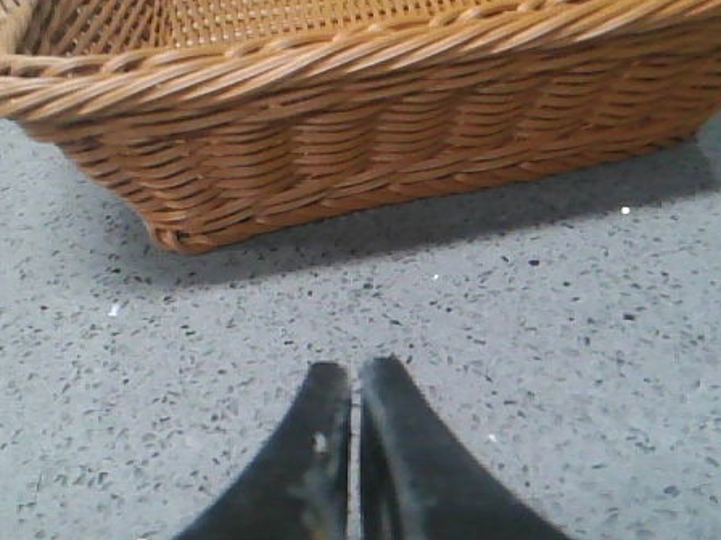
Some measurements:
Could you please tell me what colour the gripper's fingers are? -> The gripper's fingers are dark grey to black.
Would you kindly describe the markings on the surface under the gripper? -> The surface is covered in small dark speckles, with a few bright flecks.
Is the spot at (432, 238) farther from the camera than the spot at (575, 370), or is it the other way around? -> the spot at (432, 238)
Along the viewing direction, how far away is the spot at (332, 278)? -> 21.8 centimeters
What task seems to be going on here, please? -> Possibly approaching or moving away from a basket
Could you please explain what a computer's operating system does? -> It manages the computer's hardware and lets other programs run on it.
Say the depth of the brown wicker basket near (396, 118). -> 20.2 centimeters
I want to know how far the spot at (325, 61) is from the camera. -> 17.4 centimeters
